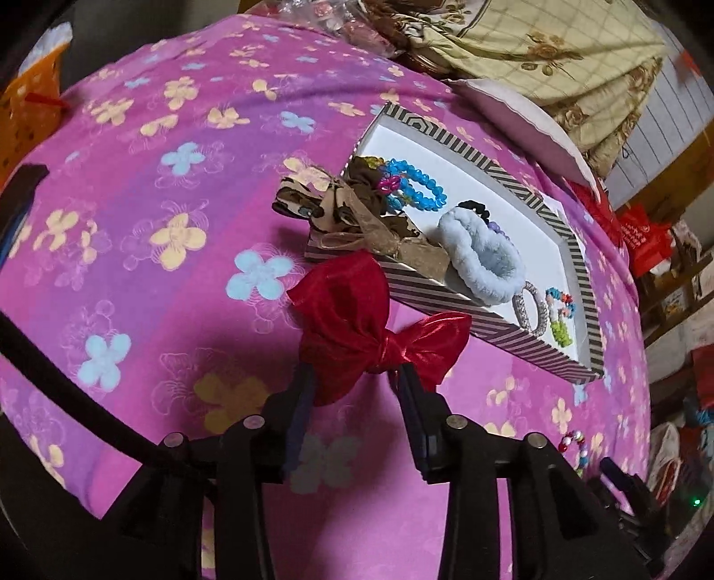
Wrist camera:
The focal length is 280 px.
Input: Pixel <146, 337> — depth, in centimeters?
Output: about 11.8 cm
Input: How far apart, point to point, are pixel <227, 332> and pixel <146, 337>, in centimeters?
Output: about 5.0 cm
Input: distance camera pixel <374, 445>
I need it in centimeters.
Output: about 14.2 cm
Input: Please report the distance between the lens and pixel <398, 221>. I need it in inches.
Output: about 7.0 in
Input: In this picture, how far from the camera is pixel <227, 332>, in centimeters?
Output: about 13.9 cm
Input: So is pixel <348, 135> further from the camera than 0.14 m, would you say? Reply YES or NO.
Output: YES
